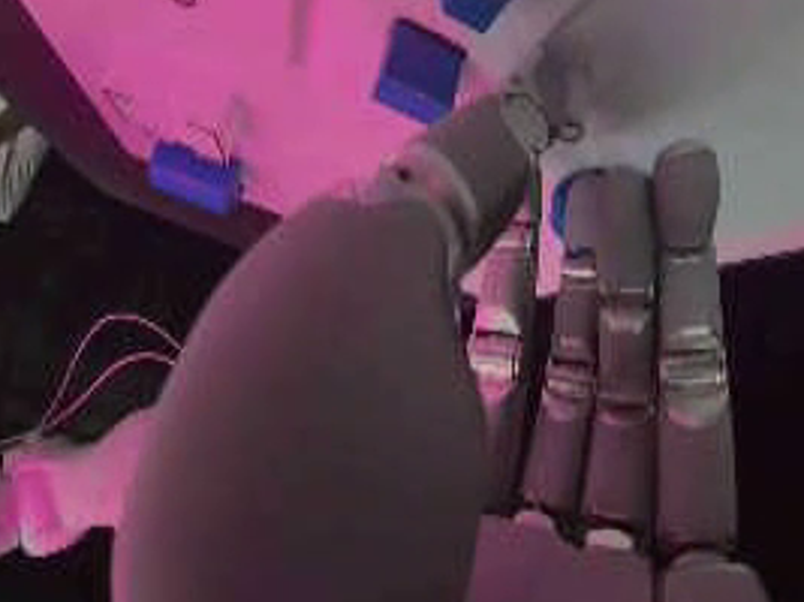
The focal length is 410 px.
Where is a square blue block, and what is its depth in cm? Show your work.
Pixel: (420, 76)
Edges: (384, 63), (455, 81)
Span in pixels = sqrt((455 - 384)^2 + (81 - 63)^2) = 73 px
Physical span: about 1.9 cm
Depth = focal length * physical span / span in pixels = 410 * 1.9 / 73 = 10.7 cm
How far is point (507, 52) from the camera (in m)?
0.103
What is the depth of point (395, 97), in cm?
10.4
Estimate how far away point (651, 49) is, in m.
0.091
